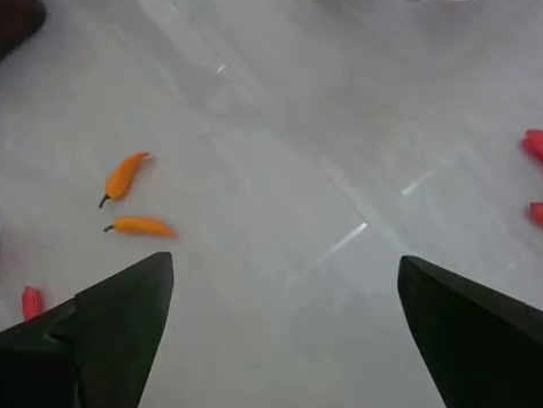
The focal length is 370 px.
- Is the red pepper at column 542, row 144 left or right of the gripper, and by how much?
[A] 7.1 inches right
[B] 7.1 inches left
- [A] 7.1 inches right
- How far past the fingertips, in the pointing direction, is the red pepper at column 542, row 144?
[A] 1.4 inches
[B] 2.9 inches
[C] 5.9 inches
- [C] 5.9 inches
